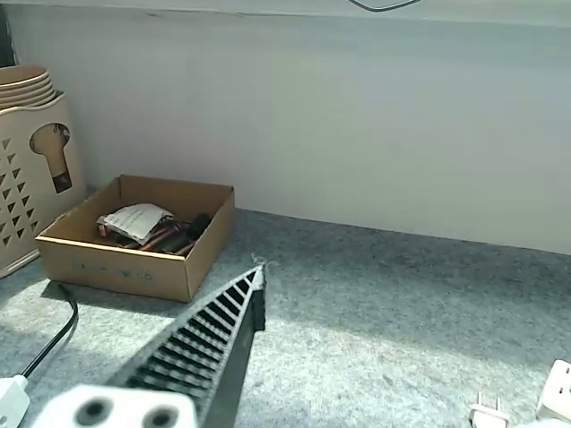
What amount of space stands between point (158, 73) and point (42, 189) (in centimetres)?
17.9

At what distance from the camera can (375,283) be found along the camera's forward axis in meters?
0.405

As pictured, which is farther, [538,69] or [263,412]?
[538,69]

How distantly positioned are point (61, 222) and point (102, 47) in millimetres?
211

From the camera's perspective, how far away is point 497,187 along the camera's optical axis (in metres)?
0.440

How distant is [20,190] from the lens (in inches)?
16.03

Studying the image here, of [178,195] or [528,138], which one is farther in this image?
[178,195]

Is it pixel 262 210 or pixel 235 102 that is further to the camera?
pixel 262 210

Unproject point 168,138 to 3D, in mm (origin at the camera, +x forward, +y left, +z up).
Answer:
(508, 146, 95)

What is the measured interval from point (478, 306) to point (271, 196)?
10.33 inches

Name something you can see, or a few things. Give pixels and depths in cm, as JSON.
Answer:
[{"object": "beige basket", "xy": [30, 170], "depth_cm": 41.3}, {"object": "cardboard box", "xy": [134, 235], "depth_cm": 42.5}]

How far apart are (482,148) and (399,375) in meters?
0.253

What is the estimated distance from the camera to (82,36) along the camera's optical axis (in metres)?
0.470

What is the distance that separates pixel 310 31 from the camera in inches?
16.11

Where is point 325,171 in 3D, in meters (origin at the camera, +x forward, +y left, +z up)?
(0.478, -0.048, 0.050)

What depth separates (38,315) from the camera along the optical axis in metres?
0.355

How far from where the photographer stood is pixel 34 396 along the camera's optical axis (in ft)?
0.938

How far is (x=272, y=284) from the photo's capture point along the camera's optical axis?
15.73 inches
